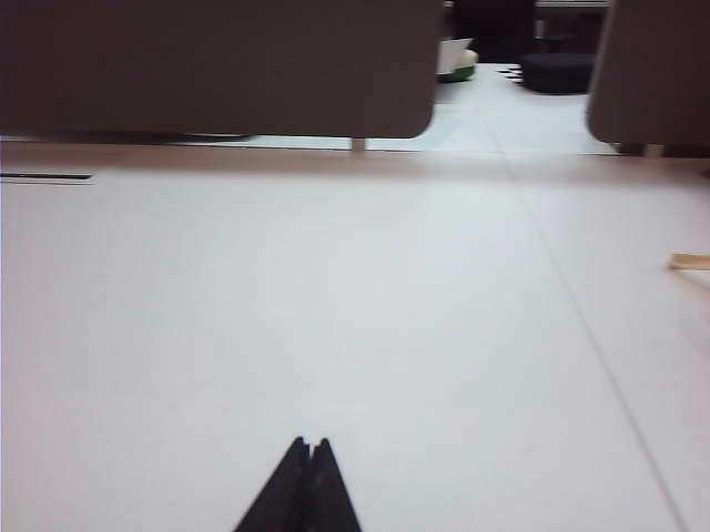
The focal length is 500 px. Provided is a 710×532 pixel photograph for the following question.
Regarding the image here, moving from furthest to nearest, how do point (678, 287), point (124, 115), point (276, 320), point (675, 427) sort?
point (124, 115) > point (678, 287) > point (276, 320) > point (675, 427)

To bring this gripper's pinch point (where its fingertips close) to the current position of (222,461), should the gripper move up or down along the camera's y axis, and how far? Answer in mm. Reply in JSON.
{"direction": "down", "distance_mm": 69}

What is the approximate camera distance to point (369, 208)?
0.556 metres

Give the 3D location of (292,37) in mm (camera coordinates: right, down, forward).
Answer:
(-87, -286, 638)

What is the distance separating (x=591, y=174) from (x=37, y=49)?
742 millimetres

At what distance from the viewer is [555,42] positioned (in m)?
2.909

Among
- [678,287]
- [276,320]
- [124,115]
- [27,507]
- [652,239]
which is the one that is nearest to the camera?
[27,507]

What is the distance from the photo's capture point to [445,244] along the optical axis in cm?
48.5

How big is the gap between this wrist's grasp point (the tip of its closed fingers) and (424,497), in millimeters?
182

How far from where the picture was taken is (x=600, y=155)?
71.7cm

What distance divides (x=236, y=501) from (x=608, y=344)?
26.7 cm

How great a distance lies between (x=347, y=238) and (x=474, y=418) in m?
0.240

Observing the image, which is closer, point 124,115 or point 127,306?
point 127,306

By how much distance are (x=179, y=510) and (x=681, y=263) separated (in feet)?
1.436

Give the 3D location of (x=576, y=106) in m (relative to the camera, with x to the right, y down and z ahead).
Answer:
(0.411, -0.301, 0.969)

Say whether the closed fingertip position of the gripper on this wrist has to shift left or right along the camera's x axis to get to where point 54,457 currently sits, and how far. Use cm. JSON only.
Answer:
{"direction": "left", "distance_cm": 15.7}

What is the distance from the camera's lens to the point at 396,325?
1.231 ft

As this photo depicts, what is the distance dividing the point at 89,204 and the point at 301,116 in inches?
11.43

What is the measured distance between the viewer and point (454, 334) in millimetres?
367

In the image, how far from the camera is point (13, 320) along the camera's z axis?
1.241 feet

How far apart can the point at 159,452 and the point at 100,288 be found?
19.3 cm

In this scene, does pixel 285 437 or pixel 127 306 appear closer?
pixel 285 437

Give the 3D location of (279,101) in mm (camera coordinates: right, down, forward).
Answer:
(-112, -221, 685)

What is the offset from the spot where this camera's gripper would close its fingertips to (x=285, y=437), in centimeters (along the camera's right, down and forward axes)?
(-3.4, 6.1, 19.0)

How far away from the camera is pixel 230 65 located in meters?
0.662

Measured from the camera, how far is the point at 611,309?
0.394m

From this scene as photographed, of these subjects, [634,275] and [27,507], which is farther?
[634,275]
